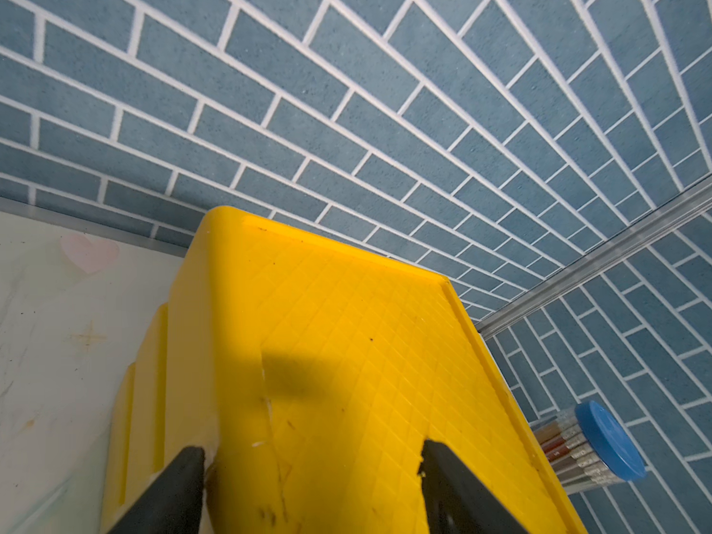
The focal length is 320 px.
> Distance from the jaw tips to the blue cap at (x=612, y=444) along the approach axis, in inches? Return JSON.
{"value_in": 5.4}
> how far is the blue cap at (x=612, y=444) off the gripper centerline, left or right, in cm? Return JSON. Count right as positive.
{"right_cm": 28.4}
